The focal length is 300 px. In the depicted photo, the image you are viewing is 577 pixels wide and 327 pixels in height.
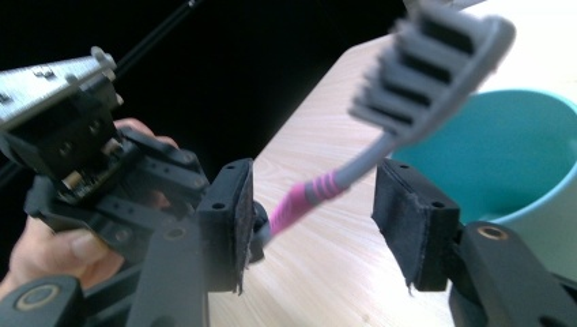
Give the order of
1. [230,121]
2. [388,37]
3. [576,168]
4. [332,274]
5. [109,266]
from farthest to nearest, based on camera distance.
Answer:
[230,121] → [388,37] → [332,274] → [109,266] → [576,168]

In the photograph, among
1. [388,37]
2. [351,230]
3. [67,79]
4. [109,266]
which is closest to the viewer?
[67,79]

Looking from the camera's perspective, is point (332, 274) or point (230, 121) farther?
point (230, 121)

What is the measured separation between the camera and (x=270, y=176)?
52.2 cm

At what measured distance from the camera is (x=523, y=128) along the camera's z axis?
0.515 ft

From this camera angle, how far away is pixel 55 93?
13.4 centimetres

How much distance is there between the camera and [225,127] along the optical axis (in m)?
1.29

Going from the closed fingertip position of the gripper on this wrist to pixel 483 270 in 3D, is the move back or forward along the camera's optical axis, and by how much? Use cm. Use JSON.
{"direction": "back", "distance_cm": 5.7}

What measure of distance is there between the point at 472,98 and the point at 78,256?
0.22 m

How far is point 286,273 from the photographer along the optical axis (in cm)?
32.8

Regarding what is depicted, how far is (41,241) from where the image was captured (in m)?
0.15

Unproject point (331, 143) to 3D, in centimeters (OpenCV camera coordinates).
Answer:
(6.6, -3.0, 45.2)

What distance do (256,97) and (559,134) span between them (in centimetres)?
127.2

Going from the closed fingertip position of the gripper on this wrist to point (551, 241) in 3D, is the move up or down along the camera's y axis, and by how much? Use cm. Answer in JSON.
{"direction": "down", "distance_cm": 2.5}

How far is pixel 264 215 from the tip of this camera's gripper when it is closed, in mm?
41

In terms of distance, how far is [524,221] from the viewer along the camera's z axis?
11.0cm

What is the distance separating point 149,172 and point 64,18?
3.892ft

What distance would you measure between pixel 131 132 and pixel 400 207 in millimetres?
176

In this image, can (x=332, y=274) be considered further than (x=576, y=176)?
Yes

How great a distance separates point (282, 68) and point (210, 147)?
0.50 m

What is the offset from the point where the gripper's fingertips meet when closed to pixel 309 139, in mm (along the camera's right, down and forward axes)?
(28, -47, 400)

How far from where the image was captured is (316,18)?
4.556ft

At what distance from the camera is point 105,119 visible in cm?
16.4

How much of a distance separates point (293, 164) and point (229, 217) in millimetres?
423

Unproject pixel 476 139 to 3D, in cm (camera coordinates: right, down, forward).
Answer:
(11.5, -1.4, 18.0)

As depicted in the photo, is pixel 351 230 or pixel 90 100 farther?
pixel 351 230

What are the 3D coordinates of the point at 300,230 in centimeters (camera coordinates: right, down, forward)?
(1.5, 8.3, 36.3)
